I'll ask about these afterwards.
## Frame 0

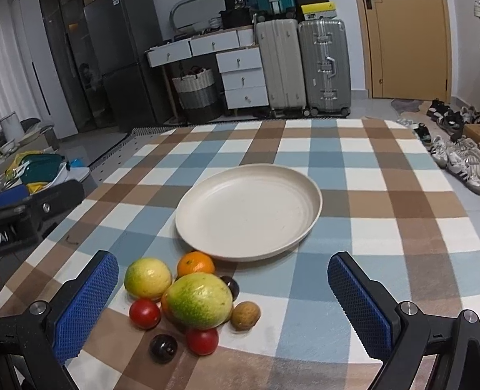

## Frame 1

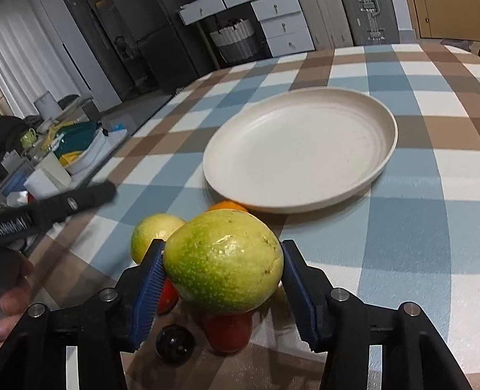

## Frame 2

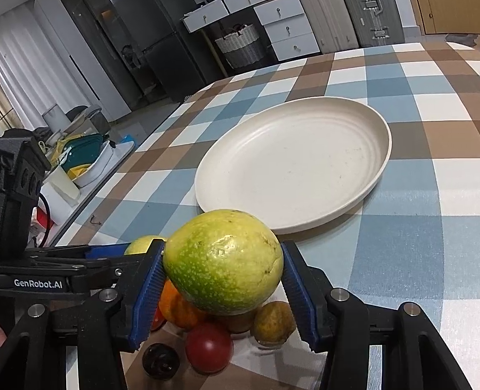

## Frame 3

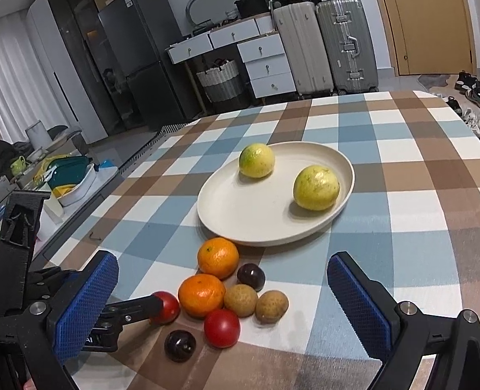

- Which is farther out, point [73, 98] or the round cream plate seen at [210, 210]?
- Point [73, 98]
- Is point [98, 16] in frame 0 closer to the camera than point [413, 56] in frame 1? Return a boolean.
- False
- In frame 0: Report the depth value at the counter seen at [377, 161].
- 41.4 cm
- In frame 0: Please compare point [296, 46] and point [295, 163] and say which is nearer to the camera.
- Point [295, 163]
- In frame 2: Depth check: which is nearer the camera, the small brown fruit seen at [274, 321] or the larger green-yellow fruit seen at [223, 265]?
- The larger green-yellow fruit
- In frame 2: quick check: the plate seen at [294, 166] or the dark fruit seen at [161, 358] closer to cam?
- The dark fruit
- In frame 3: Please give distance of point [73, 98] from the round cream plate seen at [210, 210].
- 349.0 cm
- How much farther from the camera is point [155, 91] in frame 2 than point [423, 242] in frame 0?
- 241.7 cm
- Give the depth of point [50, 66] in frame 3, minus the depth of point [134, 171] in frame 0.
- 190.8 cm
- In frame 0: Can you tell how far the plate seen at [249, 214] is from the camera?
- 35.7 cm
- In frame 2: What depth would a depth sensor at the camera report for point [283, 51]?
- 170.5 cm
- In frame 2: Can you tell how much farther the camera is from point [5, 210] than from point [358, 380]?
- 6.9 cm
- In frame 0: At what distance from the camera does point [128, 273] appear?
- 24.1 cm
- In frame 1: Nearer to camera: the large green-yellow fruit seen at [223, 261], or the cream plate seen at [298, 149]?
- The large green-yellow fruit
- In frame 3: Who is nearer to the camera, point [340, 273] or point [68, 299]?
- Point [68, 299]
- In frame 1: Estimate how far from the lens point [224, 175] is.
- 25.9 cm
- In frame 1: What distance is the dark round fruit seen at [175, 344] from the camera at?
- 13.5 cm
